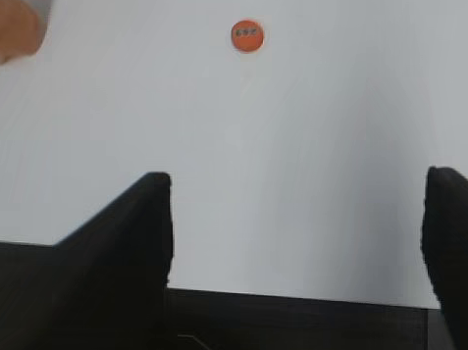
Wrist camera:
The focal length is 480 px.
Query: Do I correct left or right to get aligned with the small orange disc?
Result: left
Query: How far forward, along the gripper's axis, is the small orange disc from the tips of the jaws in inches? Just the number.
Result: 13.2
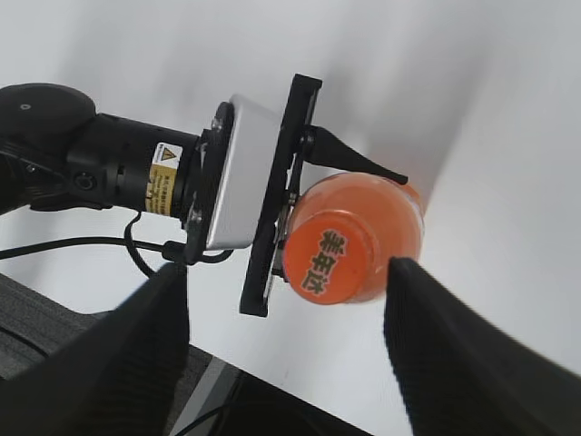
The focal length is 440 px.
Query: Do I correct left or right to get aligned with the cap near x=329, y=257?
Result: right
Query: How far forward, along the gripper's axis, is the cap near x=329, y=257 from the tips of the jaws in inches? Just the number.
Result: 0.9
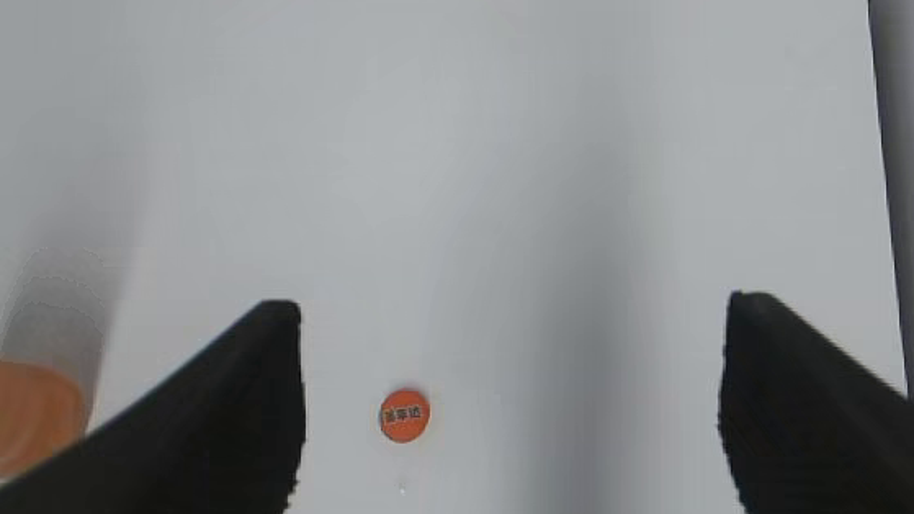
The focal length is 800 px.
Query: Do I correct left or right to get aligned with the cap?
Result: left
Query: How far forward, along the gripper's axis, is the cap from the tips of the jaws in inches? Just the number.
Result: 11.4
